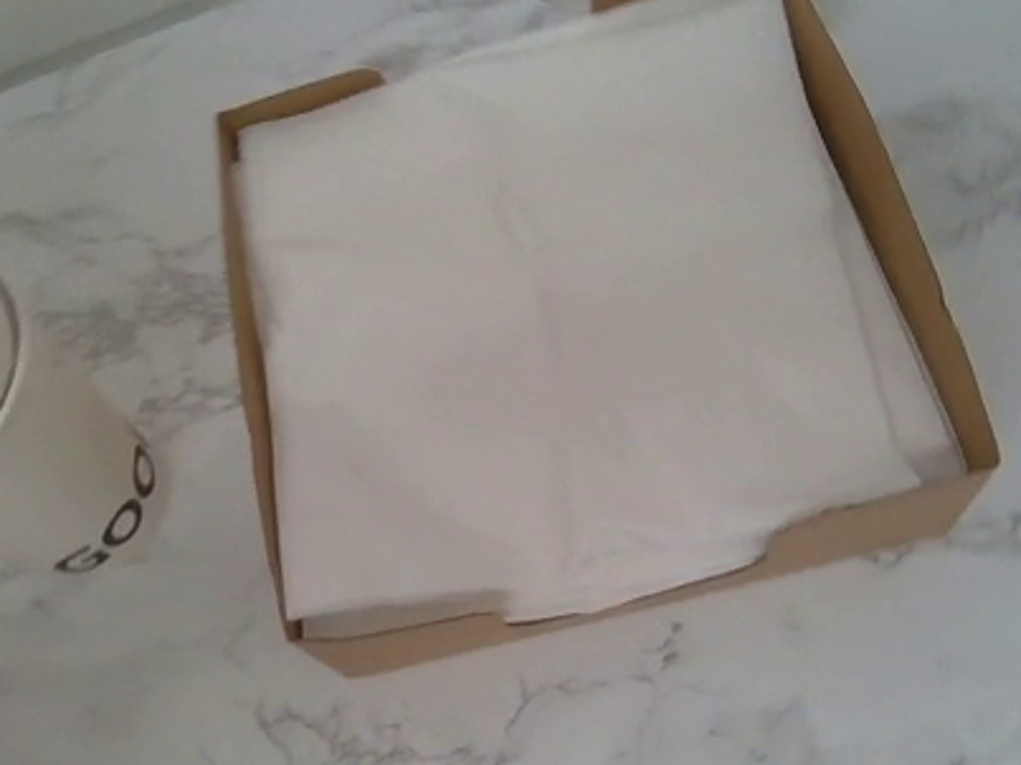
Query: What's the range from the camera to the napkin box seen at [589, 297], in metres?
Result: 0.324 metres from the camera.
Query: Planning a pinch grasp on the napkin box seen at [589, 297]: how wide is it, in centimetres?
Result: I'd put it at 21.4 centimetres.
